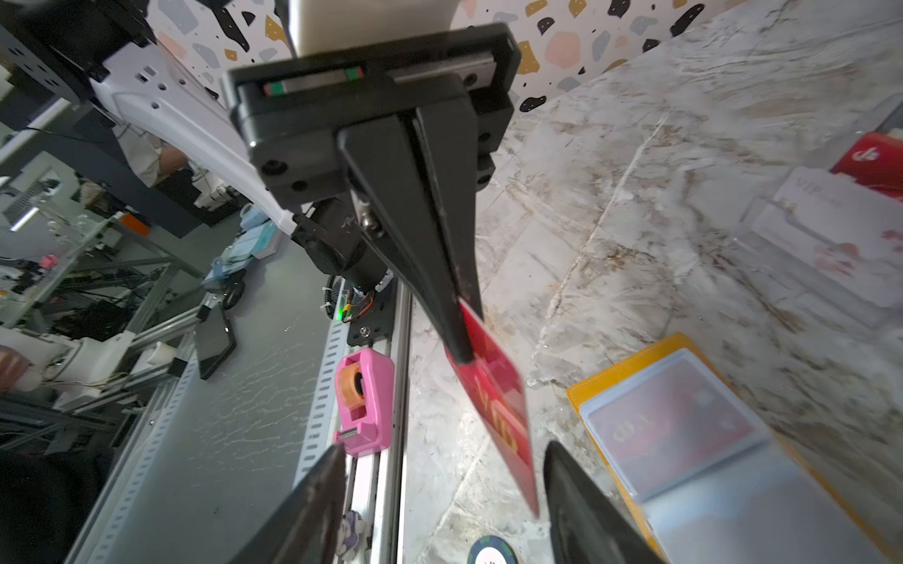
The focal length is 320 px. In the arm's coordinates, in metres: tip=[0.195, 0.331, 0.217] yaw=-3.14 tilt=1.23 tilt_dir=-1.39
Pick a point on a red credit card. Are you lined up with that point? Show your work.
Red credit card: at (490, 379)
Spot straight below the gripper: (561, 525)
Error right in the image ≈ 0.017 m, after correcting for the viewing angle (in raw pixels, the point is left of the landing spot)
Error up in the image ≈ 0.020 m
Image right, in the arm's axes = (cos(yaw), sin(yaw)) = (cos(-3.14), sin(-3.14)) = (-1.000, -0.002)
Image up, in the arm's axes = (-sin(yaw), cos(yaw)) = (0.002, -1.000)
Move = error right × image right + error up × image up = 0.017 × (-1.000, -0.002) + 0.020 × (0.002, -1.000) = (-0.017, -0.020) m
Goal = tip + move = (0.195, 0.331) + (-0.017, -0.020) = (0.178, 0.311) m
Distance to move = √((-0.017)² + (-0.020)²) = 0.026 m
Lined up (within 0.02 m)? 0.026 ≥ 0.02, so no
